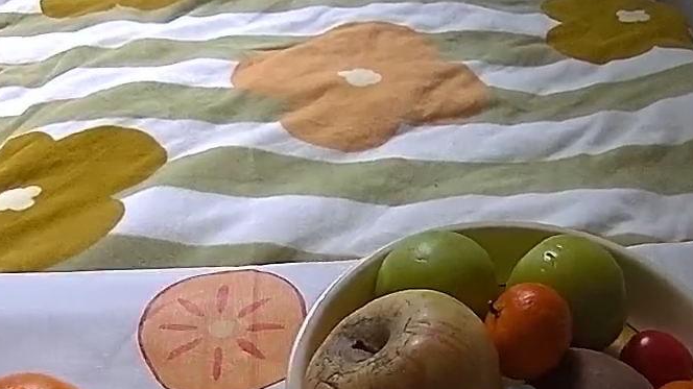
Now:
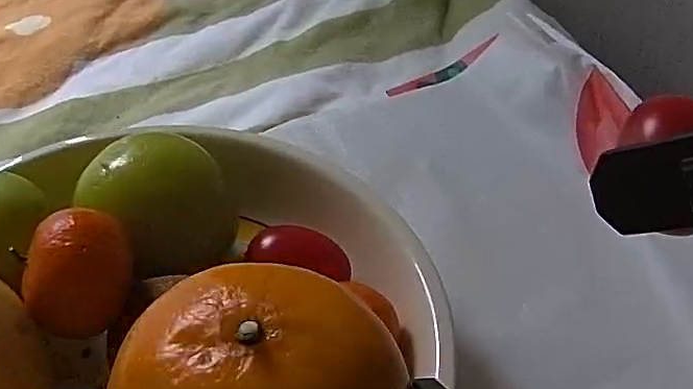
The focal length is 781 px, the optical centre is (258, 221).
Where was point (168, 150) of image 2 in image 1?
[591, 254]
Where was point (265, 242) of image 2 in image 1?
[643, 341]
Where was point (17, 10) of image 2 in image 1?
[348, 60]
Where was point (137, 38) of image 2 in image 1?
[458, 116]
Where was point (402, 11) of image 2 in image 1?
out of view
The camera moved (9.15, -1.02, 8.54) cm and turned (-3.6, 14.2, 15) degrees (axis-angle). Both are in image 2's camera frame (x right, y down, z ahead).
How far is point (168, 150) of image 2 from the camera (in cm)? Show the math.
Same point in image 1: (591, 254)
Lens distortion: too large to triangulate
Depth ≈ 25.8 cm
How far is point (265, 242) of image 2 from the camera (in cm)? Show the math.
Same point in image 1: (643, 341)
Lens distortion: too large to triangulate
Depth ≈ 25.3 cm
